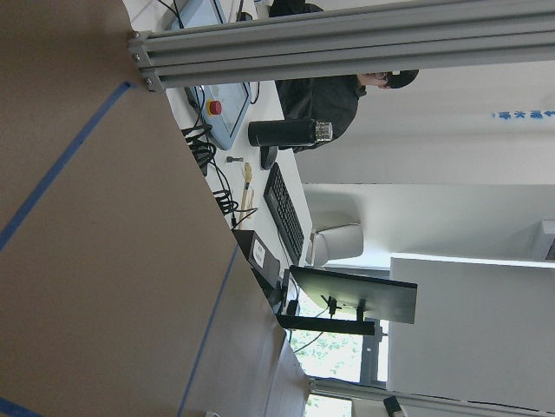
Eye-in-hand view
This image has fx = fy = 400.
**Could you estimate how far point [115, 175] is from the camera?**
47.7 cm

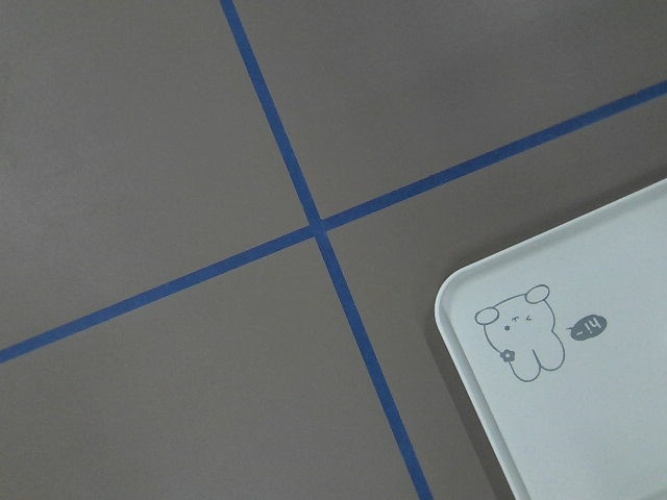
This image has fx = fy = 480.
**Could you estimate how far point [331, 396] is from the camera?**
37.3 cm

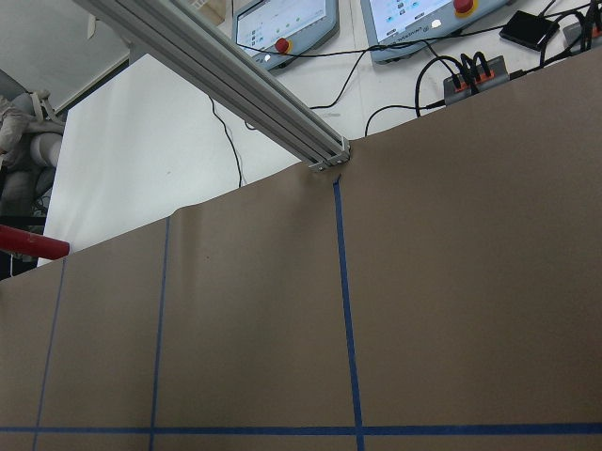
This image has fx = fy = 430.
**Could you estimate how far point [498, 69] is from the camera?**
64.6 cm

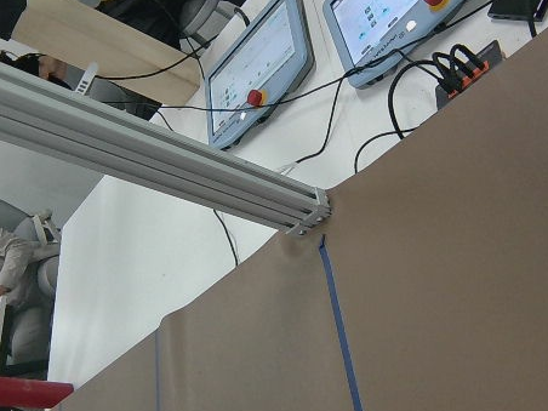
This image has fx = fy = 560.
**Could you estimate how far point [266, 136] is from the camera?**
102.2 cm

